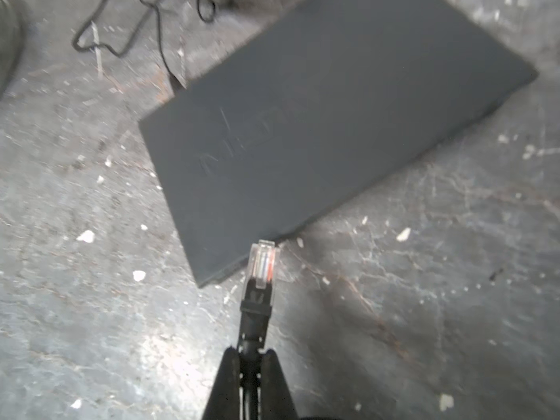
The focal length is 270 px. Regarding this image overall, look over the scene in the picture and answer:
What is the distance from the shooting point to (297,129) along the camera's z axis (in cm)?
12.7

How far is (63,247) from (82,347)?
6.5 centimetres

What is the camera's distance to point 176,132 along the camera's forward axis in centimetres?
14.2

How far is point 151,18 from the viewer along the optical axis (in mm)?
213

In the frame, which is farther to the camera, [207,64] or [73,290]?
[207,64]

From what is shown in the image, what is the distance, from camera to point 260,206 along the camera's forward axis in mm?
120

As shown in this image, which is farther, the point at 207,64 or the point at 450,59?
the point at 207,64

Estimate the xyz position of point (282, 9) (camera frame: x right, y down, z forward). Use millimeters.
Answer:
(1, -128, 183)

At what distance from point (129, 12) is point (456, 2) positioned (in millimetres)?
244

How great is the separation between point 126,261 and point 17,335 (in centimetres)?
9.0

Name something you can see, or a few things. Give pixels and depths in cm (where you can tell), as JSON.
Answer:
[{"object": "switch", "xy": [321, 115], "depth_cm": 12.7}, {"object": "cable", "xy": [251, 329]}]

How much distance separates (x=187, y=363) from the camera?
0.131 m

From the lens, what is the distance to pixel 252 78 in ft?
0.462

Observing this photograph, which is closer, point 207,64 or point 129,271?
point 129,271

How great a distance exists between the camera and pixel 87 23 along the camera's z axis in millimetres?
233

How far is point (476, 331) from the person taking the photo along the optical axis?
0.114 meters

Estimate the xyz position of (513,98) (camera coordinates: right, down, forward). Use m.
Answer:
(0.108, -0.049, 0.136)

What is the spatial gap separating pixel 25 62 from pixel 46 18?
5.2cm
